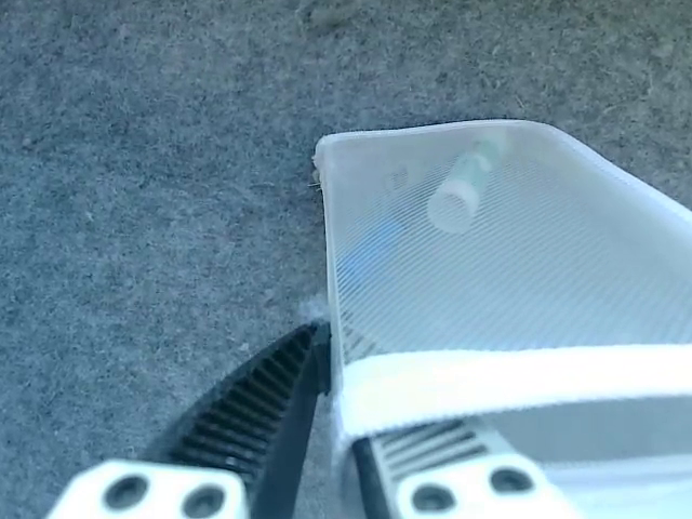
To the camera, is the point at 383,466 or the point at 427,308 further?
the point at 427,308

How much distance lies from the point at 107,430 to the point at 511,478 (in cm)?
32.5

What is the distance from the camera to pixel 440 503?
7.4cm

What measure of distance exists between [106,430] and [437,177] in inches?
10.96

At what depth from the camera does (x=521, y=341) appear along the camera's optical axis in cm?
24.7

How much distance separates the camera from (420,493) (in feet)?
0.243

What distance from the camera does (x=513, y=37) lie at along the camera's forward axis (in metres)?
0.316

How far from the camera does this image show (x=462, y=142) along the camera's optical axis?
0.318 meters

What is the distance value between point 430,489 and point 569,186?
0.260m

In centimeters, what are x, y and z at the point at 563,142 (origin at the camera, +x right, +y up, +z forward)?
(14.1, 7.4, 31.5)

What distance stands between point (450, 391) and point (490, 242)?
17.2cm

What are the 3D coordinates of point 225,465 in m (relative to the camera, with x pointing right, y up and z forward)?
(-0.021, -0.036, 0.085)

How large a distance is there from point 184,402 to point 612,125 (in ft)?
1.105

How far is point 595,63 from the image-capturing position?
316 mm

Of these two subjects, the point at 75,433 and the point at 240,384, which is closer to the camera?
the point at 240,384

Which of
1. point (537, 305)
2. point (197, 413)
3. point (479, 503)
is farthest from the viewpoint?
point (537, 305)

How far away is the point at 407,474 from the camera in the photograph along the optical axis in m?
0.083

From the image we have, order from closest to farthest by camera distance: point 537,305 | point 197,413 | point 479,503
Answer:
point 479,503 < point 197,413 < point 537,305

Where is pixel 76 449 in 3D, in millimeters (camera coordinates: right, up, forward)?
(-180, -129, 329)

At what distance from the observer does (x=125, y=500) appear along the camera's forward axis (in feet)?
0.253

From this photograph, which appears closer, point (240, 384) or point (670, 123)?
point (240, 384)

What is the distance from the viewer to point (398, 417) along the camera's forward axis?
9.1 cm

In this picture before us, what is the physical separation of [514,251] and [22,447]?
0.341 meters
